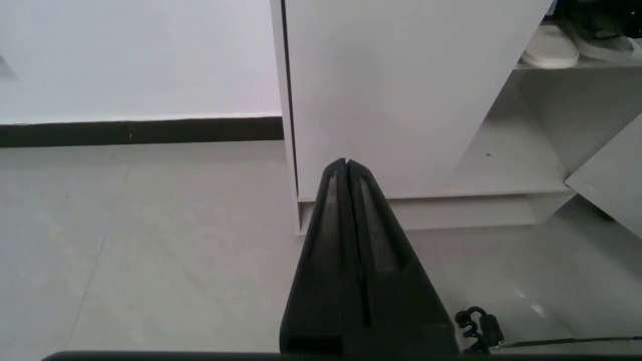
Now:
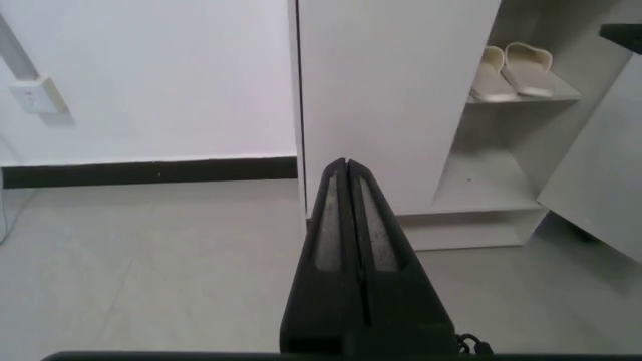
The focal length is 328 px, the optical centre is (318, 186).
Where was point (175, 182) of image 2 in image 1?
[149, 143]
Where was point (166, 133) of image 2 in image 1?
[131, 89]
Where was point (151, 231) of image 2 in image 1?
[125, 203]
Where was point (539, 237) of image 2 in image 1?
[558, 215]
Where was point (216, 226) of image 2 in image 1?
[197, 197]
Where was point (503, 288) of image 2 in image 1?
[512, 274]
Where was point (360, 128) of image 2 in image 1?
[366, 106]
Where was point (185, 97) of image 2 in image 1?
[148, 45]
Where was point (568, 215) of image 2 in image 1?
[602, 205]
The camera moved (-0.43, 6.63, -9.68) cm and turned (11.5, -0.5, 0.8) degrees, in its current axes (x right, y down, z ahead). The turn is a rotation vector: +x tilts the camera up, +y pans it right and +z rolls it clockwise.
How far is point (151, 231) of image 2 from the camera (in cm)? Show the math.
Same point in image 1: (125, 203)
Lens distortion: small
Corrected for the turn = (125, 203) rotated by (-11.5, 0.5, -0.8) degrees = (123, 273)
Shift in y = 273 − 231 = 42 px
Pixels from centre = 273 − 186 = 87 px
Depth = (focal length × move down − pixels from centre × move ahead) ÷ shift = (328 × 6.63 − 87 × (-9.68)) ÷ 42 = (2174.64 − (-842.16)) ÷ 42 = 3016.8 ÷ 42 = 71.8 cm
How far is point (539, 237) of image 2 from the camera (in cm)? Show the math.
Same point in image 1: (558, 215)
Lens distortion: small
Corrected for the turn = (558, 215) rotated by (-11.5, 0.5, -0.8) degrees = (573, 280)
Shift in y = 280 − 237 = 43 px
Pixels from centre = 280 − 186 = 94 px
Depth = (focal length × move down − pixels from centre × move ahead) ÷ shift = (328 × 6.63 − 94 × (-9.68)) ÷ 43 = (2174.64 − (-909.92)) ÷ 43 = 3084.56 ÷ 43 = 71.7 cm
